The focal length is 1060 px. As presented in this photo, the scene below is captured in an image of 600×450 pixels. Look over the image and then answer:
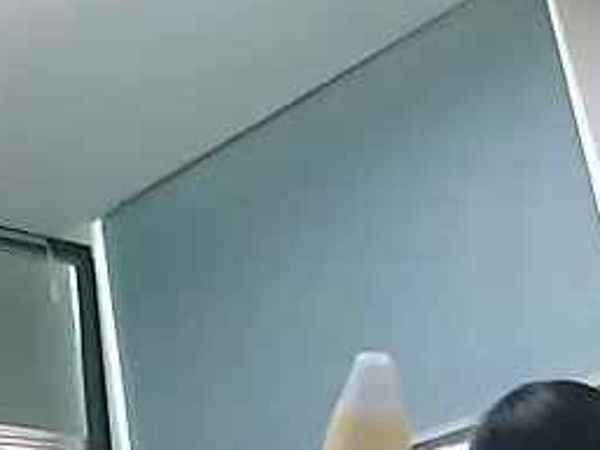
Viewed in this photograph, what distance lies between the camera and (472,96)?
8.352 ft

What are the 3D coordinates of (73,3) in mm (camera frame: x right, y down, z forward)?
(-495, -487, 2481)

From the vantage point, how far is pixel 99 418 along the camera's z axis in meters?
3.318

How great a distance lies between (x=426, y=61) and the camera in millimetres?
2679

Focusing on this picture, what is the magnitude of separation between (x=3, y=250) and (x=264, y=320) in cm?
95.9

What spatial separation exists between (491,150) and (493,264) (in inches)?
10.86

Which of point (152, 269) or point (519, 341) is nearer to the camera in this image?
point (519, 341)

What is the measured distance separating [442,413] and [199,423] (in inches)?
33.86

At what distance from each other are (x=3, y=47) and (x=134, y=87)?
0.339 meters

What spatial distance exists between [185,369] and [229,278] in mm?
302

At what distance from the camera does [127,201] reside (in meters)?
3.376

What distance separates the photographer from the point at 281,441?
2765mm

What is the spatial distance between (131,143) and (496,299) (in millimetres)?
1206

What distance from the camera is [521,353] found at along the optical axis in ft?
7.518

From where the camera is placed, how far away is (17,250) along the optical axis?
3.424 meters

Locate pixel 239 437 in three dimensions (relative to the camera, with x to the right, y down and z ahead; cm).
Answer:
(-16.7, 57.9, 287.7)

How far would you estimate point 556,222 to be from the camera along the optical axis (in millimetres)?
2301

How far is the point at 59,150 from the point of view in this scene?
3.049m

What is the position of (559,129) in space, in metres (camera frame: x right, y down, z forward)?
(0.581, -0.217, 2.349)
